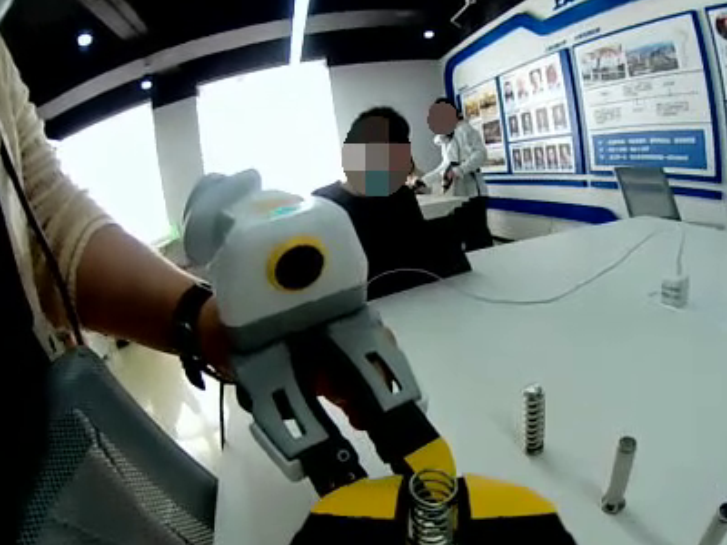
the spot at (x=593, y=186) z distance from camera ... 2.53m
the spot at (x=133, y=426) compared to the spot at (x=637, y=191), nearer ... the spot at (x=133, y=426)
sensor-to-spot at (x=217, y=367) distance ... 0.23m
straight-line distance the spot at (x=709, y=73) to the spot at (x=637, y=191) ... 0.89m
shallower of the spot at (x=709, y=73) and the spot at (x=291, y=100) ... the spot at (x=709, y=73)
the spot at (x=506, y=186) camera distance ... 3.75m
point-to-point distance the spot at (x=506, y=186)–the spot at (x=593, y=186) ... 1.27m
